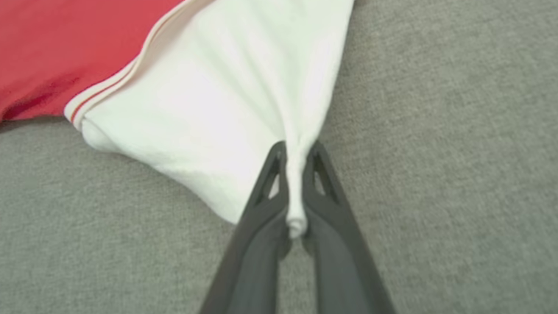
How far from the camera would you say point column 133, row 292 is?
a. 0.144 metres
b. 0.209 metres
a

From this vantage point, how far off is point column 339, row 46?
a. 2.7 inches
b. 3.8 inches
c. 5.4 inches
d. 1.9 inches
c

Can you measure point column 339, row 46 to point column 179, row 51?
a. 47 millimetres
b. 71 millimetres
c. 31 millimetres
b

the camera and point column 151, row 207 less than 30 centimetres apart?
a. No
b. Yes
b

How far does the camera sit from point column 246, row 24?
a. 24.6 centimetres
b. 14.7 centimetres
b

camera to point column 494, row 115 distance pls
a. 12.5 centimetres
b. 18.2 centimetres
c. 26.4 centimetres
a

